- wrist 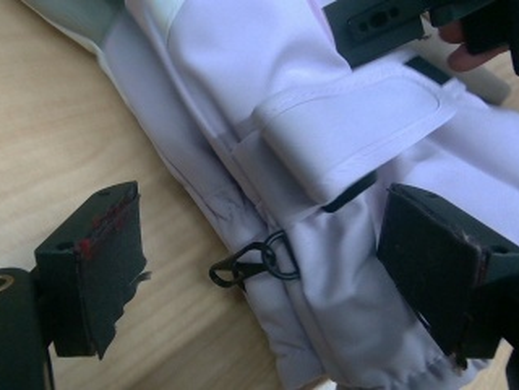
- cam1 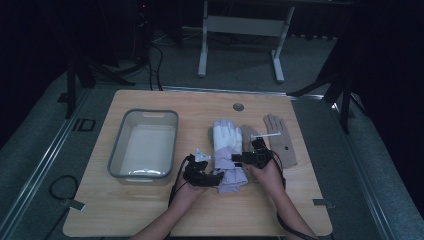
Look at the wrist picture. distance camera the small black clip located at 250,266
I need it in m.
Approximately 0.096 meters.
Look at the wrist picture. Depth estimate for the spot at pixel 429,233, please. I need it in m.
Around 0.080 meters.
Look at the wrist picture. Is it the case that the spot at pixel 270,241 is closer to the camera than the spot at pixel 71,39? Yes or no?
Yes
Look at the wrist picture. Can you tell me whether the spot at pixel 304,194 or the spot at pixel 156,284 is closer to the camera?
The spot at pixel 304,194, it seems.
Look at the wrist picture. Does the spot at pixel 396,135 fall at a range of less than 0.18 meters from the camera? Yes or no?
Yes
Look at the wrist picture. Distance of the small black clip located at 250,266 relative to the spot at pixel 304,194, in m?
It comes to 0.025 meters.
